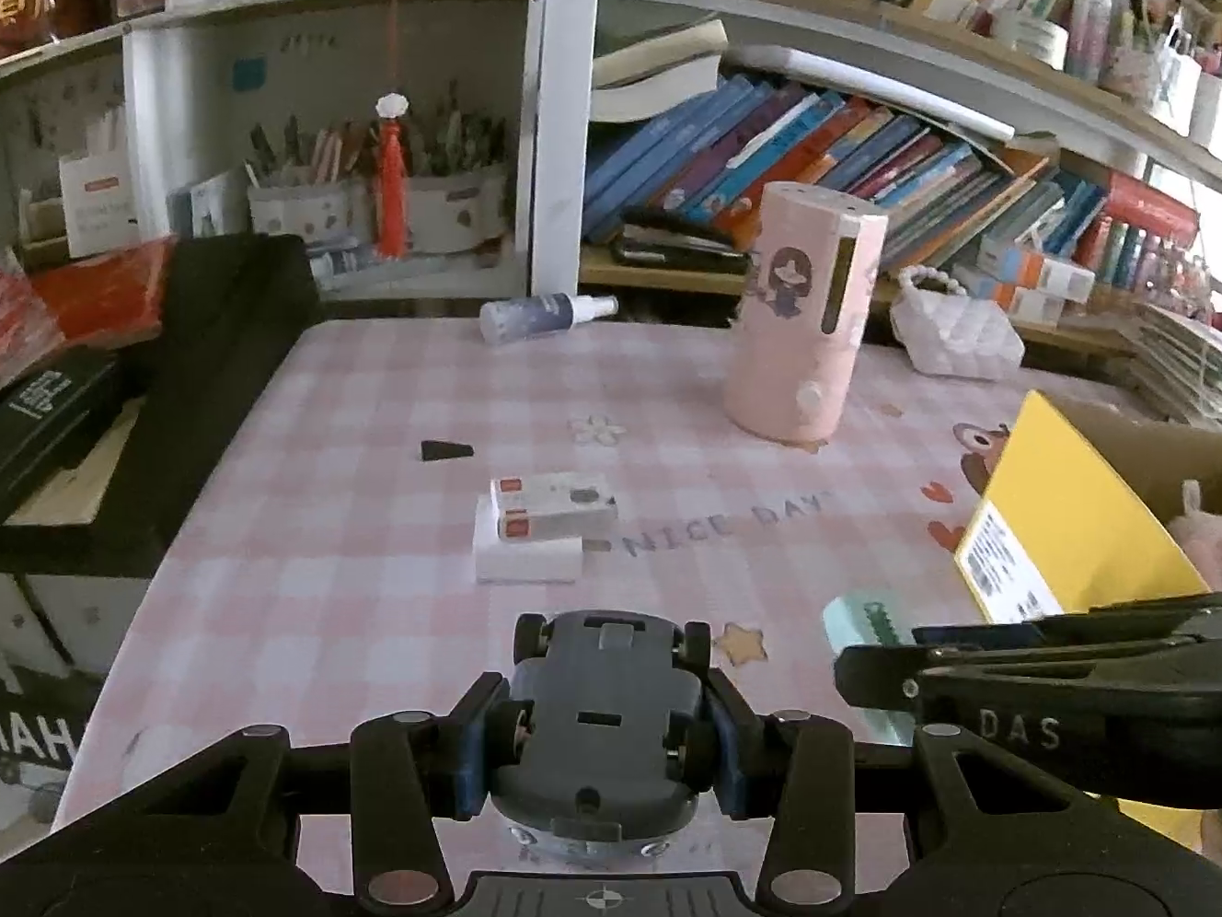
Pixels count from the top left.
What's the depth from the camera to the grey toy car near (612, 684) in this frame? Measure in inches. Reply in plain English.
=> The range from the camera to the grey toy car near (612, 684) is 5.0 inches.
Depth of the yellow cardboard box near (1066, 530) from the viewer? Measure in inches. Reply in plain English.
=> The camera sees the yellow cardboard box near (1066, 530) at a depth of 10.8 inches.
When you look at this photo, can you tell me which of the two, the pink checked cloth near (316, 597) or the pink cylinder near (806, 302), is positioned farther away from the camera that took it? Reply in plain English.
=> Of the pink checked cloth near (316, 597) and the pink cylinder near (806, 302), the one with the larger depth is the pink cylinder.
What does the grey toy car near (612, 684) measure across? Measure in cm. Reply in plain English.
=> The true width of the grey toy car near (612, 684) is 3.0 centimetres.
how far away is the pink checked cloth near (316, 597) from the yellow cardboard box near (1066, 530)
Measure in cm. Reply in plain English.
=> The direct distance between the yellow cardboard box near (1066, 530) and the pink checked cloth near (316, 597) works out to 36.0 centimetres.
